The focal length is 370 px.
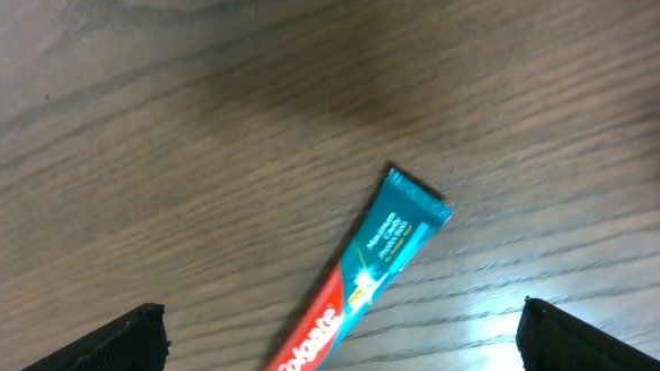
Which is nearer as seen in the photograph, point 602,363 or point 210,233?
point 602,363

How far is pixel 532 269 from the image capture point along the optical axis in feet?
0.571

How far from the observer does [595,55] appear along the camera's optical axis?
0.515ft

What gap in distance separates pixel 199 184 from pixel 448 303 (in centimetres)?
14.4

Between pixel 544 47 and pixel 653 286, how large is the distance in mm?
120

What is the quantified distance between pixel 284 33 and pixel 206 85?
0.160 ft

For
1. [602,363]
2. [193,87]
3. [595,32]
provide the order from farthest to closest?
[193,87]
[595,32]
[602,363]

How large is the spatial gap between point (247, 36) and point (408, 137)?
3.71 inches

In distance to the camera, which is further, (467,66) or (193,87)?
(193,87)

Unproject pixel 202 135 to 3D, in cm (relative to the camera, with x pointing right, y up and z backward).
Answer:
(-6.7, 2.6, -19.6)

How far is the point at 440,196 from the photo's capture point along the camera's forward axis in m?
0.177

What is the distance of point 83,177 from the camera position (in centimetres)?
21.3

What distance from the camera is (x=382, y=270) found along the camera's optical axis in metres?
0.172

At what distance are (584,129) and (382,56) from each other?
9.6 cm

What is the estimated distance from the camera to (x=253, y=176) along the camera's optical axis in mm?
194

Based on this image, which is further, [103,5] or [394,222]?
[103,5]

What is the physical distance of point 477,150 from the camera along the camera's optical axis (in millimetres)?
171

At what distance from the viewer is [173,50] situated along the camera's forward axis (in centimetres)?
19.2

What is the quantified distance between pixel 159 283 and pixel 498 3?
22.7 centimetres

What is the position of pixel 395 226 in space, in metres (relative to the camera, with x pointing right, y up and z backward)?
(0.031, -0.019, -0.172)

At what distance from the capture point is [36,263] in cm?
22.9

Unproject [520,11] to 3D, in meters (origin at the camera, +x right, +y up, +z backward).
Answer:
(0.083, 0.076, -0.160)

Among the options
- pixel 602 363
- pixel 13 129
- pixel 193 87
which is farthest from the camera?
pixel 13 129
